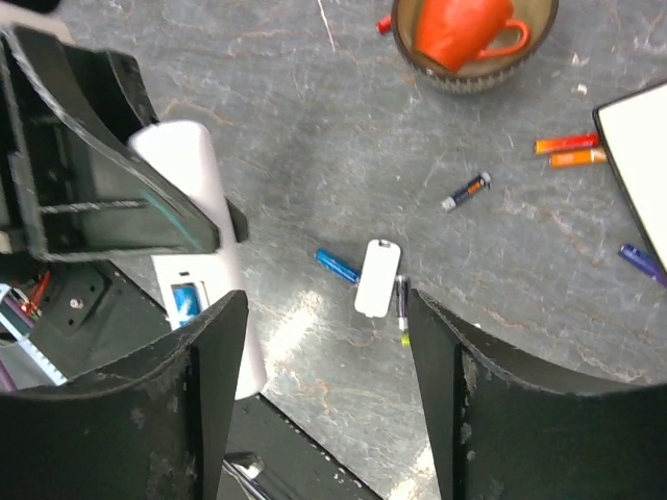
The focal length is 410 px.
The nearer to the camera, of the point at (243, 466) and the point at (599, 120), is the point at (599, 120).
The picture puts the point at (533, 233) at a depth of 0.309 meters.
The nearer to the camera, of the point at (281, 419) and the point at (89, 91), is the point at (89, 91).
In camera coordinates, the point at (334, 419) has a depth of 0.330 meters.
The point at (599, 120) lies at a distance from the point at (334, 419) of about 0.298 meters.
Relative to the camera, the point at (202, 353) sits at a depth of 0.099 meters.
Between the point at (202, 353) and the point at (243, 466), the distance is 0.291 meters.
